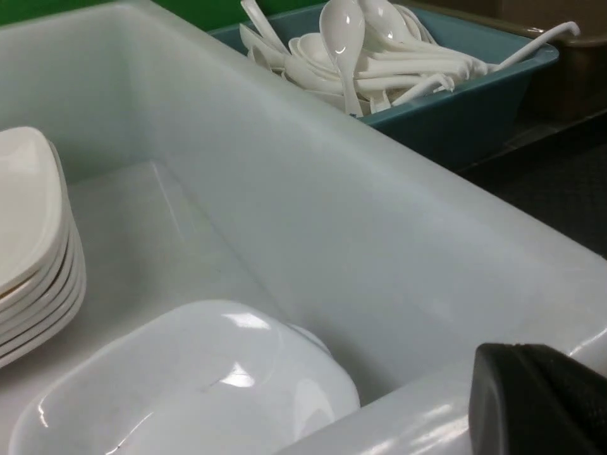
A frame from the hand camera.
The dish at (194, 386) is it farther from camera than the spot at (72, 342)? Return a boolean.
false
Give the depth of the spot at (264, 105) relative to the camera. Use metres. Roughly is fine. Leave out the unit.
0.31
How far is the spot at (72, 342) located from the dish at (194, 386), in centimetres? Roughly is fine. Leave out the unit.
14
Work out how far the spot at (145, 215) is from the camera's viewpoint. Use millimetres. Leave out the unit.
501
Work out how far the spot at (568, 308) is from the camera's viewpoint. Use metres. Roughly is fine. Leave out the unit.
0.15
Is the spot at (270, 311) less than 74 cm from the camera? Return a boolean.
true
